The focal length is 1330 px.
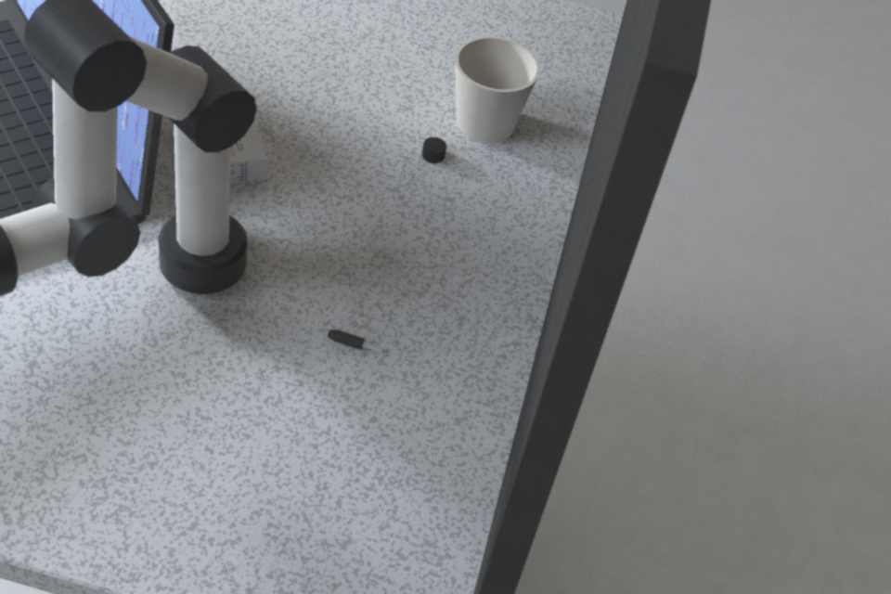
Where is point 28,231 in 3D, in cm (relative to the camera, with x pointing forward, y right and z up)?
(95.4, -29.9, 4.7)

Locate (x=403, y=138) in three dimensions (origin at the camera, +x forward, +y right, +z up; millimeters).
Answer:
(1286, -41, 153)

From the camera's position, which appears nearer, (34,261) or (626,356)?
(34,261)

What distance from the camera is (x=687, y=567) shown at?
2.104 m

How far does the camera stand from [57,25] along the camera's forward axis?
87.4 centimetres

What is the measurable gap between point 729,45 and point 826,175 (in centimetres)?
43.3

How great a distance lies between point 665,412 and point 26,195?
4.582ft

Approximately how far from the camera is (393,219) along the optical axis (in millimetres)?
1213

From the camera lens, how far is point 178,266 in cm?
110.1

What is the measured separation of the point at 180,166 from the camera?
1.040m

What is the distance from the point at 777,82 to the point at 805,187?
0.335m

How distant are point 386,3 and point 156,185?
36.5 cm

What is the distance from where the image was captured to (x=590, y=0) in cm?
306.1

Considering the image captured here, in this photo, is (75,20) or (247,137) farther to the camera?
(247,137)

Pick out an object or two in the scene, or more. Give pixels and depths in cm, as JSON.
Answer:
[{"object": "cup", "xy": [495, 71], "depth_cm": 130.7}]

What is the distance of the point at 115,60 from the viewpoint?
0.877 m

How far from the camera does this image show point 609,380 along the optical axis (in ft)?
7.653
